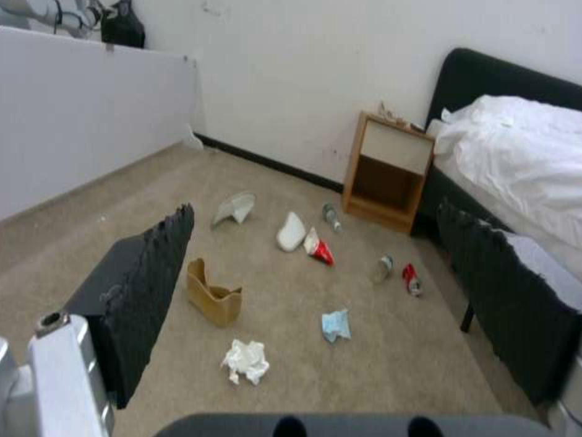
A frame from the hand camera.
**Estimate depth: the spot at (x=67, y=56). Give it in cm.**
98.1 cm.

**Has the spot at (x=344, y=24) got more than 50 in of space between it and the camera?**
Yes.

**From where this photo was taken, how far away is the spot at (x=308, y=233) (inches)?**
55.3 in.

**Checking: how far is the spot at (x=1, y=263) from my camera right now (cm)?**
77.5 cm.

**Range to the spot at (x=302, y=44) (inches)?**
73.6 in.

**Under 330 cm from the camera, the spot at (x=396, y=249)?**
Yes.

